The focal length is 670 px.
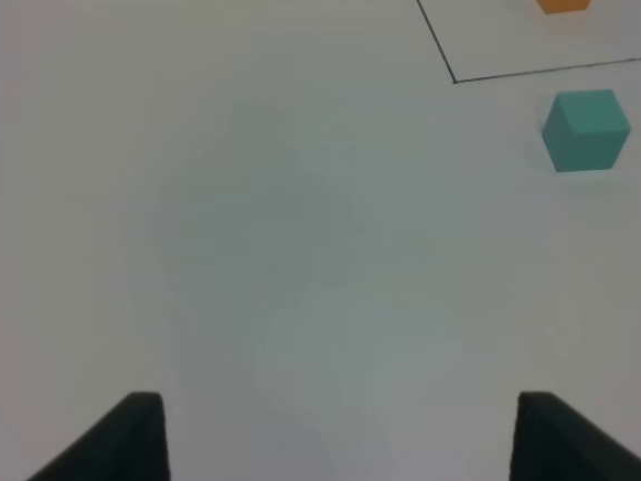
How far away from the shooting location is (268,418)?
36.0 centimetres

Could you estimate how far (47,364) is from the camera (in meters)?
0.378

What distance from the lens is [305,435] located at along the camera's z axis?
0.354m

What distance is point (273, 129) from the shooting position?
50.4cm

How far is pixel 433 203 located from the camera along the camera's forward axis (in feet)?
1.509

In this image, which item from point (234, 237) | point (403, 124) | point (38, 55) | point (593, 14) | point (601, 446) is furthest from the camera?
point (593, 14)

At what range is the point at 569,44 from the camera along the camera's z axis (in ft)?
1.879

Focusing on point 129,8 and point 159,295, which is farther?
point 129,8

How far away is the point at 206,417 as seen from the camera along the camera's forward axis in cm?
35.9

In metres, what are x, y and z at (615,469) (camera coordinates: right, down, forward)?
(0.040, 0.031, 0.092)

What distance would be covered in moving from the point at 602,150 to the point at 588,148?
0.45 inches

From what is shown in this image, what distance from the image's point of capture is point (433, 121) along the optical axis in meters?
0.511

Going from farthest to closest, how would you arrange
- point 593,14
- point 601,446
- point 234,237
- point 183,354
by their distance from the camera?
point 593,14 → point 234,237 → point 183,354 → point 601,446

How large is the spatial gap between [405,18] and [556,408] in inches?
20.91

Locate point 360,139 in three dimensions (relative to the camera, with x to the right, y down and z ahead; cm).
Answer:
(3.0, -7.5, 49.9)

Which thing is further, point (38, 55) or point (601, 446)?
point (38, 55)

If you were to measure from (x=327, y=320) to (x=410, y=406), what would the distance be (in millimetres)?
71

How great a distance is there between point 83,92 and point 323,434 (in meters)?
0.334

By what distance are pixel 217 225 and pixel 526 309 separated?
0.204m

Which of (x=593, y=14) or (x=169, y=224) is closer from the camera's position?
(x=169, y=224)

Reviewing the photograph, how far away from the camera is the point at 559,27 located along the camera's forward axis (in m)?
0.588

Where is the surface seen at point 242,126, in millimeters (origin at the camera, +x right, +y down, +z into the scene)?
(-59, -86, 506)

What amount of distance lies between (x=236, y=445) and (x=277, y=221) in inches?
6.13
